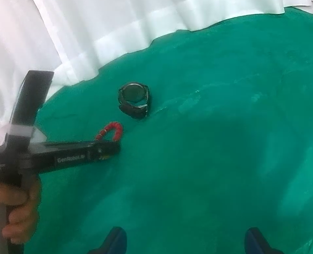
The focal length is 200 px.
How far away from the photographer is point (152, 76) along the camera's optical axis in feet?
1.294

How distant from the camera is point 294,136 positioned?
16.4 cm

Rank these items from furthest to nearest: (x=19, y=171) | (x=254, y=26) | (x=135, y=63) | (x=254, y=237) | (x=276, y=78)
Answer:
(x=135, y=63) > (x=254, y=26) > (x=276, y=78) > (x=19, y=171) > (x=254, y=237)

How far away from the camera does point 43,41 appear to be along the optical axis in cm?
57.6

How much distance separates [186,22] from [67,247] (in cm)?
57.0

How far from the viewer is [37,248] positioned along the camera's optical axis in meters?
0.222

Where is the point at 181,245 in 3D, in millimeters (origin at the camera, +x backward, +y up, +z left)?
(-142, -95, -18)

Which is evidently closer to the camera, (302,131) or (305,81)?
(302,131)

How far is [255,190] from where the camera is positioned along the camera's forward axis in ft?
0.479

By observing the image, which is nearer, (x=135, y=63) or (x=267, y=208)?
(x=267, y=208)

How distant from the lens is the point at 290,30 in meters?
0.330

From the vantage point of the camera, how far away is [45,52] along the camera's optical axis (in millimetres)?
602

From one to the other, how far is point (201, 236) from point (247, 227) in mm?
38

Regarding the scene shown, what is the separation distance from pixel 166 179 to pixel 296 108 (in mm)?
166

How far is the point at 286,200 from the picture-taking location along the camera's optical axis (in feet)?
0.412

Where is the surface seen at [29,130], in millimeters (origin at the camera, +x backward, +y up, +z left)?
(-164, 5, 120)

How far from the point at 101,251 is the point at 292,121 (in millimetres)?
207
